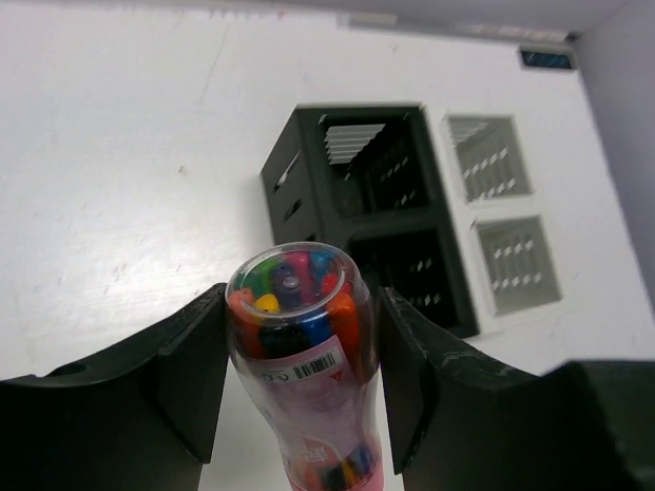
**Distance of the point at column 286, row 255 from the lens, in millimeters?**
143 mm

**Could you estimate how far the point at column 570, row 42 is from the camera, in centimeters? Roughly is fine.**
67 cm

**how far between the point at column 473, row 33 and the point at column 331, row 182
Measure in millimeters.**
430 mm

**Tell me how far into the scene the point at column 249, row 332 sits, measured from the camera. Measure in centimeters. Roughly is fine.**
12 cm

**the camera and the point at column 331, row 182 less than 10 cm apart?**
No

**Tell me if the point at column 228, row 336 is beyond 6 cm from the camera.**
Yes

